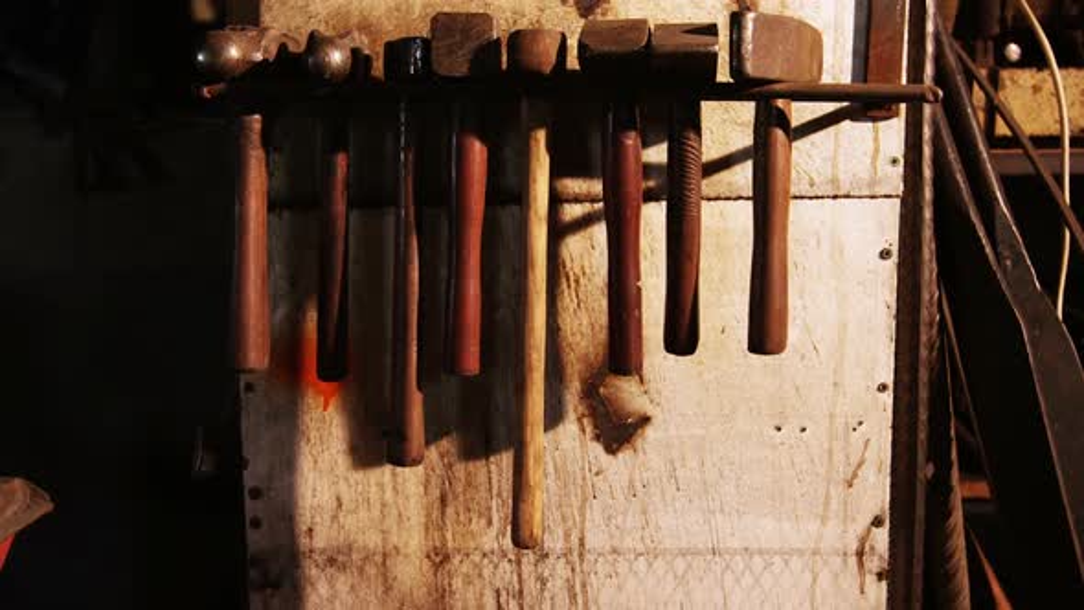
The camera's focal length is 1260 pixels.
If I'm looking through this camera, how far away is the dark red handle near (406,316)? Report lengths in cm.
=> 124
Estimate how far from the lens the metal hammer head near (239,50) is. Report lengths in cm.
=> 120
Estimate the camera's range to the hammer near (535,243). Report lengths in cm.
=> 122
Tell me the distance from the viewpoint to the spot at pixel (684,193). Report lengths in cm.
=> 119
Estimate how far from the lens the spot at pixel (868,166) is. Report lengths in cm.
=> 133
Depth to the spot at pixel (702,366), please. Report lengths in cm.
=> 135
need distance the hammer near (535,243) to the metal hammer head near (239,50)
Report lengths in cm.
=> 33
